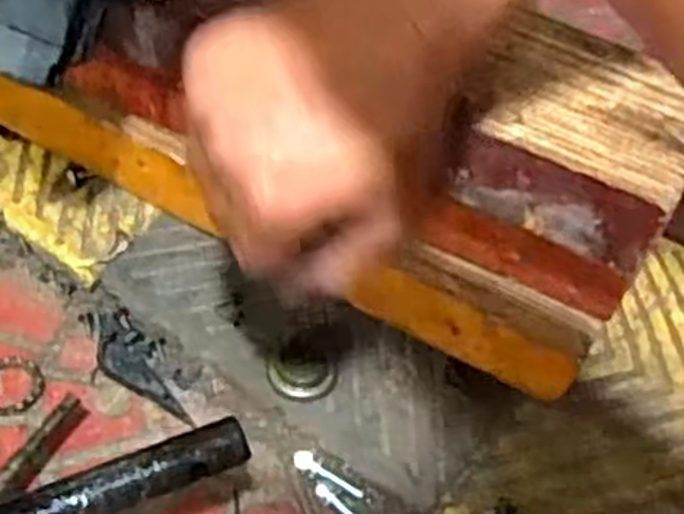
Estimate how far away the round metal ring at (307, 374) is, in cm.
55.8
